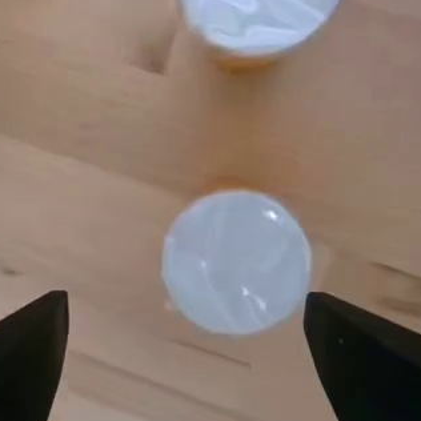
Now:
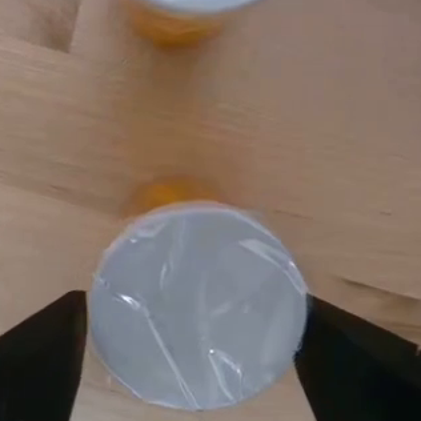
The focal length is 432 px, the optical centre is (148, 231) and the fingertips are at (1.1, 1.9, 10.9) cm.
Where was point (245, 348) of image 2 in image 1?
[269, 292]
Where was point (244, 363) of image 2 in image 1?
[268, 302]
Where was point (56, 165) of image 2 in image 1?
[150, 159]
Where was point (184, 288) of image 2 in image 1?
[226, 249]
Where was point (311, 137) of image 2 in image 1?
[356, 146]
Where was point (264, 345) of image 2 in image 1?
[282, 292]
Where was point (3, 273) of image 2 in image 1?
[103, 239]
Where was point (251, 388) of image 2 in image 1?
[273, 318]
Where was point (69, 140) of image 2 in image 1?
[162, 141]
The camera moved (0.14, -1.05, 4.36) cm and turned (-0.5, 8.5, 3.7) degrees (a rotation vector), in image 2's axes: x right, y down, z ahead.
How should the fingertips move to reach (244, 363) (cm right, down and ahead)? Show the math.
Match in image 1: (268, 302)
Lens distortion: small
With the camera's turn undone = (268, 302) rotated by (0.5, -8.5, -3.7) degrees = (205, 290)
Disparity in y = 290 - 363 = -73 px
Pixels from centre = 290 - 231 = 59 px
Depth = (focal length * move down - pixels from centre * move ahead) / disparity = (432 * (-1.05) - 59 * 4.36) / (-73) = (-453.6 - 257.24) / (-73) = -710.84 / (-73) = 9.7 cm
Right of the camera = (x - centre x) * depth / focal length = (244 - 148) * 9.7 / 432 = 2.2 cm
Down from the camera = (y - centre y) * depth / focal length = (363 - 231) * 9.7 / 432 = 3.0 cm
Offset = (right, down, depth) - fingertips = (2.2, 3.0, 9.7) - (1.1, 1.9, 10.9) = (1.1, 1.1, -1.2) cm
Would closing now pinch that exact spot? yes
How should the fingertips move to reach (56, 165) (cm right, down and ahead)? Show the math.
Match in image 1: (150, 159)
Lens distortion: small
With the camera's turn undone = (150, 159) rotated by (0.5, -8.5, -3.7) degrees = (81, 156)
Disparity in x = 81 - 56 = 25 px
Pixels from centre = 81 - 148 = -67 px
Depth = (focal length * move right - pixels from centre * move ahead) / disparity = (432 * 0.14 - (-67) * 4.36) / 25 = (60.48 - (-292.12)) / 25 = 352.6 / 25 = 14.1 cm
Right of the camera = (x - centre x) * depth / focal length = (56 - 148) * 14.1 / 432 = -3.0 cm
Down from the camera = (y - centre y) * depth / focal length = (165 - 231) * 14.1 / 432 = -2.2 cm
Offset = (right, down, depth) - fingertips = (-3.0, -2.2, 14.1) - (1.1, 1.9, 10.9) = (-4.1, -4.1, 3.2) cm
Would closing now pinch that exact spot? no
